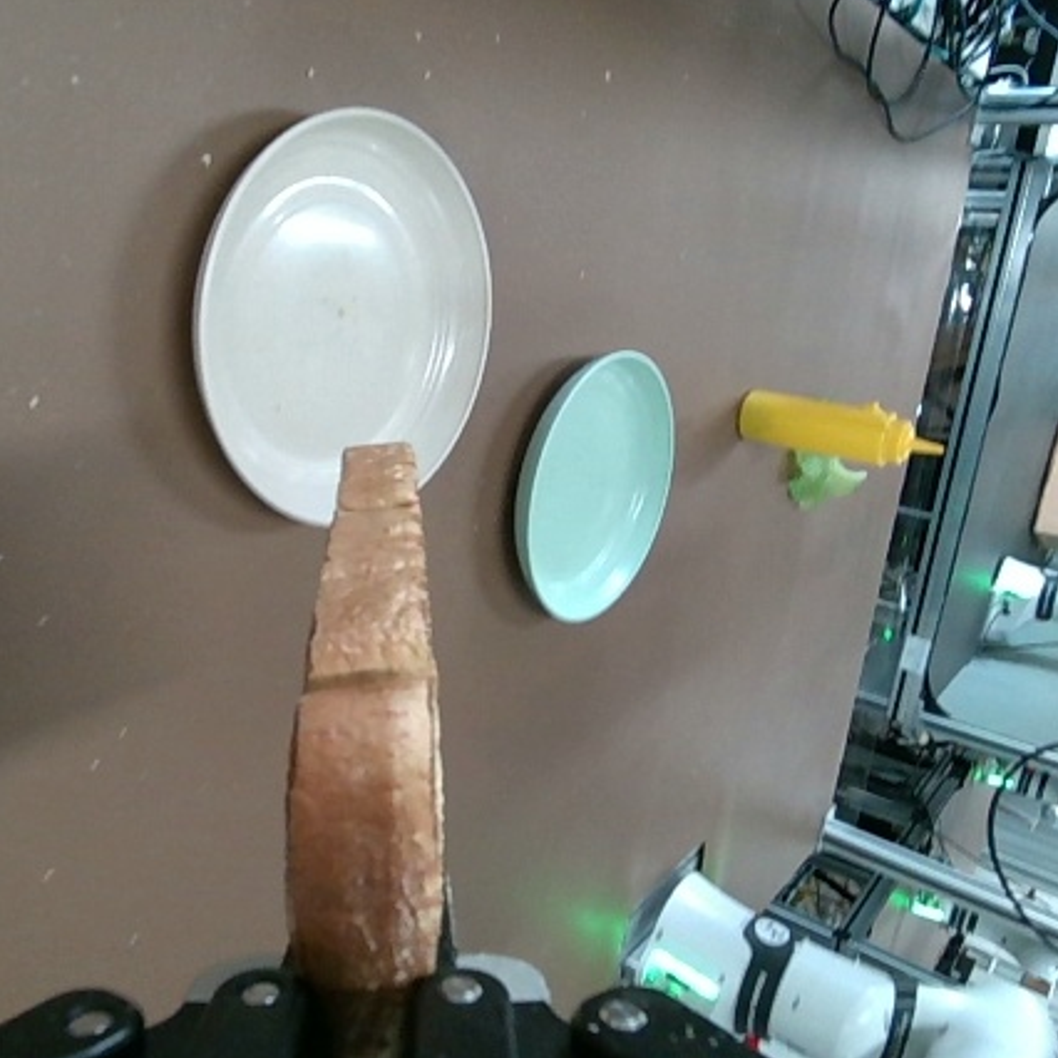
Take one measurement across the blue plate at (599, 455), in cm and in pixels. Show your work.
Real span ≈ 20.1 cm
Edge pixels: (567, 619), (621, 351)
Span in the image = √((621 − 567)² + (619 − 351)²) = 273 px
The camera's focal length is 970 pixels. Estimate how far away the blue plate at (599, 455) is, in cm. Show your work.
Depth = focal length × real span / span in the image = 970 × 20.1 / 273 = 71.4 cm
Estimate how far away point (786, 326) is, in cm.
99.5
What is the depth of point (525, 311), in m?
0.629
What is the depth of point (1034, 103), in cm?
137.2
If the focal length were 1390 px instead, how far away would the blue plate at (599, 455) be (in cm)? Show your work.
Depth = focal length × real span / span in the image = 1390 × 20.1 / 273 = 102.3 cm
